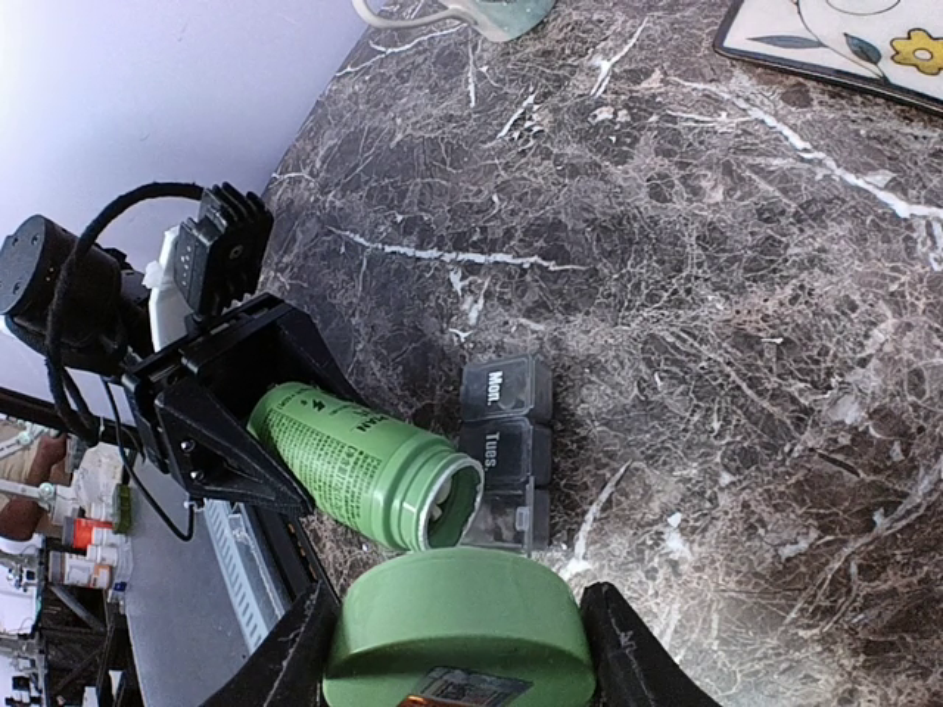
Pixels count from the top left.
(1) If the two were slid sideways, each keeping its distance from the camera, until they overlapped in the picture, which of the cream mug at (503,21) or the green pill bottle at (380,475) would be partly hidden?
a: the green pill bottle b: the cream mug
Solution: b
(2) In a NumPy image array indexed as img[row, col] with row 0 at the top, is the row index of the cream mug at (503,21) smaller than that of the green pill bottle at (380,475)?
a: no b: yes
Solution: b
(3) Using a depth slice that isolates whichever of the green pill bottle at (380,475) and the cream mug at (503,21) is nearer, would the slice exclude the cream mug at (503,21)?
a: yes b: no
Solution: a
